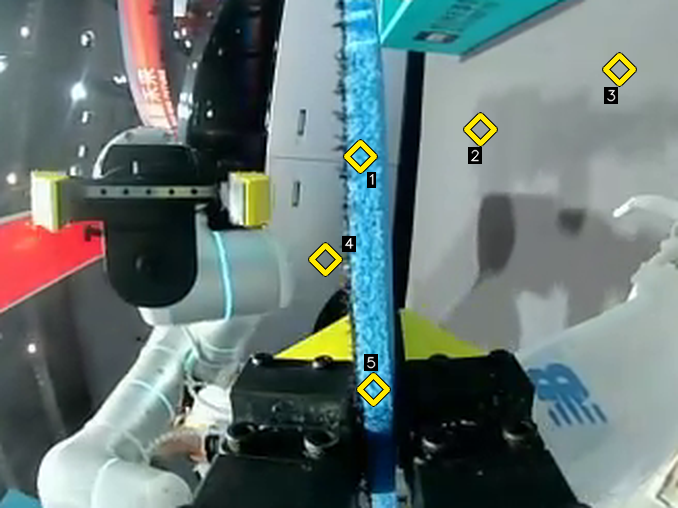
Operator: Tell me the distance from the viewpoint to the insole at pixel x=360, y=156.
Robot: about 6.3 centimeters
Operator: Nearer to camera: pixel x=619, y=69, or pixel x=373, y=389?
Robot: pixel x=373, y=389
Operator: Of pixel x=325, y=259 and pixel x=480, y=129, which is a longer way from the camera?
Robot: pixel x=325, y=259
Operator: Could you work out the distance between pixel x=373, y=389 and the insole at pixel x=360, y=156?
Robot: about 3.8 centimeters
